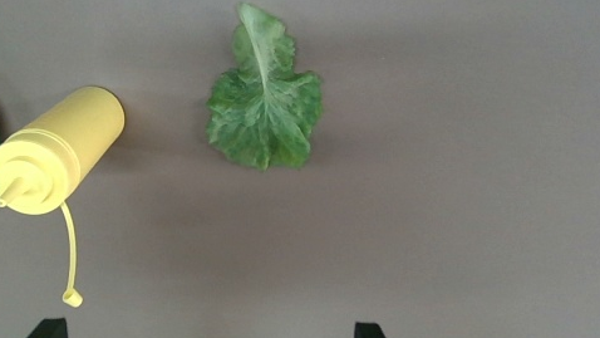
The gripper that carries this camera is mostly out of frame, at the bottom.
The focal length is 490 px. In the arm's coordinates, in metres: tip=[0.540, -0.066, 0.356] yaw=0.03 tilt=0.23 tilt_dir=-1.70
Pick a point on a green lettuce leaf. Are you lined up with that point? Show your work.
Green lettuce leaf: pixel (265, 106)
Spot straight below the gripper: (246, 97)
Offset right in the picture ≈ 0.019 m
Offset up in the picture ≈ -0.008 m
Picture right, in the arm's axes = (cos(yaw), sin(yaw)) = (cos(0.03), sin(0.03)) = (1.000, 0.030)
Picture up, in the arm's axes = (-sin(yaw), cos(yaw)) = (-0.030, 1.000)
Move = offset right * picture right + offset up * picture up = 0.019 * (1.000, 0.030) + (-0.008) * (-0.030, 1.000) = (0.019, -0.007) m
New position = tip + move = (0.540, -0.066) + (0.019, -0.007) = (0.559, -0.073) m
Length of the move = sqrt(0.019^2 + (-0.007)^2) = 0.02025 m
Lined up (within 0.02 m)? 0.02025 >= 0.02, so no
